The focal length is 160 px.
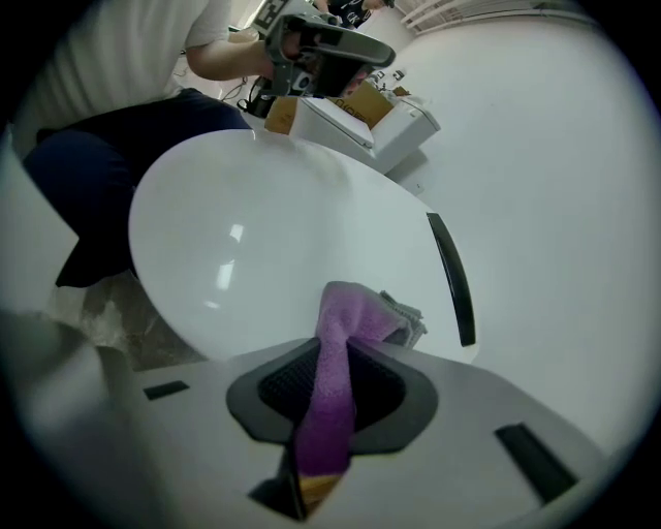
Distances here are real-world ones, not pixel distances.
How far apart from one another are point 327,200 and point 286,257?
9.7cm

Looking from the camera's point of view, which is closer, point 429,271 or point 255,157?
point 255,157

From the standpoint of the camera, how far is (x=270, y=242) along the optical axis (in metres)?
0.128

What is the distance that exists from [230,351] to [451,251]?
0.381 m

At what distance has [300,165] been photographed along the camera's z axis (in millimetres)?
189

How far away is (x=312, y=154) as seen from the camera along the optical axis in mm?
214

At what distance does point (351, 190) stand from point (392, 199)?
105 mm

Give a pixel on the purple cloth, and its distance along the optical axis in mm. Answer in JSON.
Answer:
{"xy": [340, 352], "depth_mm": 100}

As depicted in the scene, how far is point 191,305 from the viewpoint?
8.1 centimetres

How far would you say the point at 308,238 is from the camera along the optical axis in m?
0.150

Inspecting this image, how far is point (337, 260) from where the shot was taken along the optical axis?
15.7cm

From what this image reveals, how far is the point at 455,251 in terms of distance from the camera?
283 mm

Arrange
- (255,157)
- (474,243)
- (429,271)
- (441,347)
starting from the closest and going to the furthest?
(255,157)
(441,347)
(429,271)
(474,243)

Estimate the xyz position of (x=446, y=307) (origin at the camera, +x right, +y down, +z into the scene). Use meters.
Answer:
(0.187, 0.072, 0.221)

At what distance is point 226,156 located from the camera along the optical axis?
0.446 ft

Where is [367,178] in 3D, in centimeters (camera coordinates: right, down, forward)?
(6.2, -15.9, 26.5)

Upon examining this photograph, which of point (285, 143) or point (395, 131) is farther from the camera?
point (395, 131)

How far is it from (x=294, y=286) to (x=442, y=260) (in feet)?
0.951
